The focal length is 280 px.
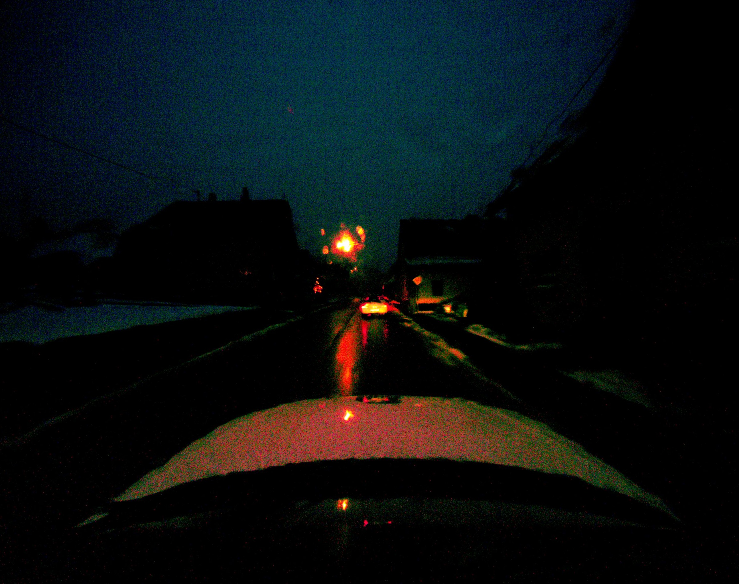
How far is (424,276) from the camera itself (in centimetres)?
1906

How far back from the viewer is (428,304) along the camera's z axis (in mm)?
18931

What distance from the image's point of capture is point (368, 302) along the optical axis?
16.2m

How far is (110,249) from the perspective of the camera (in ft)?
88.1

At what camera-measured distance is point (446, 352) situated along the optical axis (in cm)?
672

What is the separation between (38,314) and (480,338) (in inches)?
584

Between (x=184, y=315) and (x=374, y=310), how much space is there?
9.13 metres

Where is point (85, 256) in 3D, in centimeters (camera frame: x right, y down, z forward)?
(-2704, -309, 2586)

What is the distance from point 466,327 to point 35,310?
56.8ft

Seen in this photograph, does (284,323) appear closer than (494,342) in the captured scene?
No

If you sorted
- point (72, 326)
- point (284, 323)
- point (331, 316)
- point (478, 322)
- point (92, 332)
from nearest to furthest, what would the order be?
point (92, 332) < point (72, 326) < point (478, 322) < point (284, 323) < point (331, 316)

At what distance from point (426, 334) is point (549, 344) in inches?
133

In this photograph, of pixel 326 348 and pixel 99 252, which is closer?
pixel 326 348

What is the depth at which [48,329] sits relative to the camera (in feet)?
20.1

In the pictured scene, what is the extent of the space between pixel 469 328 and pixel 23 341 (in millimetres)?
10703

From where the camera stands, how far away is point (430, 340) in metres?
8.13

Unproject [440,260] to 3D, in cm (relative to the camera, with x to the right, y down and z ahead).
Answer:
(448, -198, 1880)

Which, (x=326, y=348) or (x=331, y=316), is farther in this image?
(x=331, y=316)

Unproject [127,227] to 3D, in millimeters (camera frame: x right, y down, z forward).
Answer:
(-22062, -5511, 24634)

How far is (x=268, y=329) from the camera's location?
36.2 feet

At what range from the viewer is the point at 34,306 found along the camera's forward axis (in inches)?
476

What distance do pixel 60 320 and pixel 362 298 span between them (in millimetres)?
11760

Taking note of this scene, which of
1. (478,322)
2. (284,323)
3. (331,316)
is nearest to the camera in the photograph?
(478,322)
